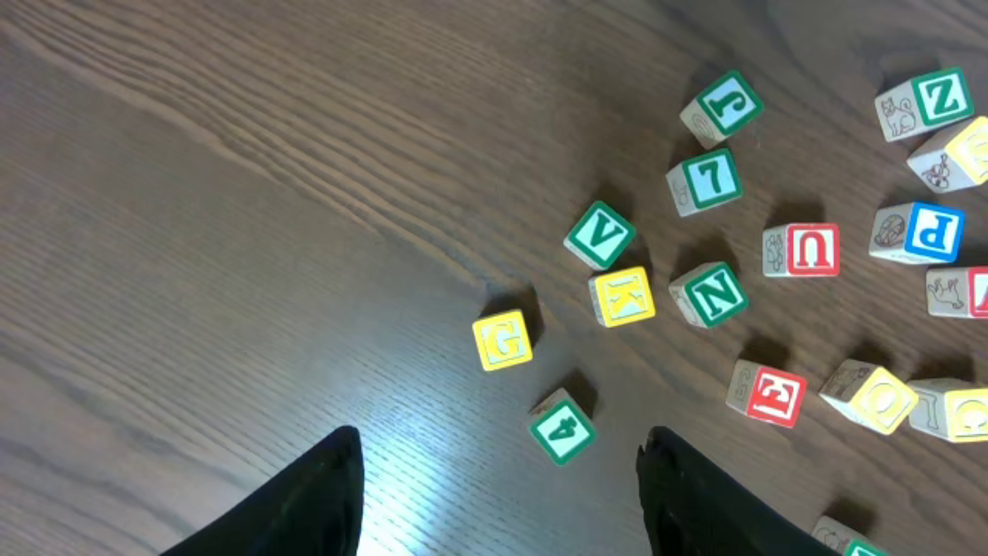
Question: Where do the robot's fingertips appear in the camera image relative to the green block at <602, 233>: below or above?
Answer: Below

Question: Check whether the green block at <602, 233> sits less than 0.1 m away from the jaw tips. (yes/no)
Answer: No

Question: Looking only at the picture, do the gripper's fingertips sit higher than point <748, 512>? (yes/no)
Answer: Yes

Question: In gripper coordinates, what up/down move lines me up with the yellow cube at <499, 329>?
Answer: Down by 0.085 m

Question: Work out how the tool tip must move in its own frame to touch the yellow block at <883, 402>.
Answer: Right by 0.223 m, down by 0.118 m, forward by 0.155 m

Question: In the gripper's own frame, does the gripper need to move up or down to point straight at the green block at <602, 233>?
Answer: Down

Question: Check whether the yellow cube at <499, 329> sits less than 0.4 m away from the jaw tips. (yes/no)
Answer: Yes

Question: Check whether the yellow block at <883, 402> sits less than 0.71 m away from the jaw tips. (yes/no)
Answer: Yes

